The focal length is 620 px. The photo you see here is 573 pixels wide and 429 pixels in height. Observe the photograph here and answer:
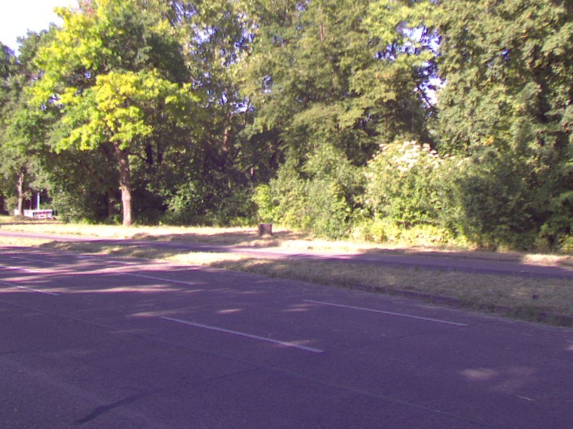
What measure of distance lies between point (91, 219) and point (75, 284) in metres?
28.3

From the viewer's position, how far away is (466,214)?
20772 millimetres

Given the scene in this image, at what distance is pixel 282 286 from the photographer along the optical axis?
1297cm

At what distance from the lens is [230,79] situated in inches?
1398

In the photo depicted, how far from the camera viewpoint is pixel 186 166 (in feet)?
153

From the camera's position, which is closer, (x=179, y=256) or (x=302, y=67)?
(x=179, y=256)

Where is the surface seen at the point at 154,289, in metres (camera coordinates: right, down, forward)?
(-2.60, 1.44, 12.20)

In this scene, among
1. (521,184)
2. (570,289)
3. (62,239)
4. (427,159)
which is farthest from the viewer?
(62,239)

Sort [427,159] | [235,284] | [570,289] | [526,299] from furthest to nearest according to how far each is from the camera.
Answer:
[427,159] > [235,284] > [570,289] > [526,299]

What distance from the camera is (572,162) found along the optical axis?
18307 mm

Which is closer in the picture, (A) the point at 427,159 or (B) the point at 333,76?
(A) the point at 427,159

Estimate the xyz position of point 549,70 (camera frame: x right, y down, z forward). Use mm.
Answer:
(7891, -4238, 19228)

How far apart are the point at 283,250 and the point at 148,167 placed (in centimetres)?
2852

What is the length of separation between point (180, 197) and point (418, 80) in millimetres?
16499

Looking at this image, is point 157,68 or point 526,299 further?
point 157,68

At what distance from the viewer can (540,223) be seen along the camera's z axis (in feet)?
62.4

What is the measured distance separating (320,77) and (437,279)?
22071 millimetres

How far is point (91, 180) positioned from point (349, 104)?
58.5 feet

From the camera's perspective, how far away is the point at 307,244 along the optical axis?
933 inches

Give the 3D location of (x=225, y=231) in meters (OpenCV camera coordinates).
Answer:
(-3.24, 0.85, 33.10)

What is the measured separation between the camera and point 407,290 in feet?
39.1

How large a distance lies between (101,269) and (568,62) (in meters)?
14.7

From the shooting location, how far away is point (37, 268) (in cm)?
1597
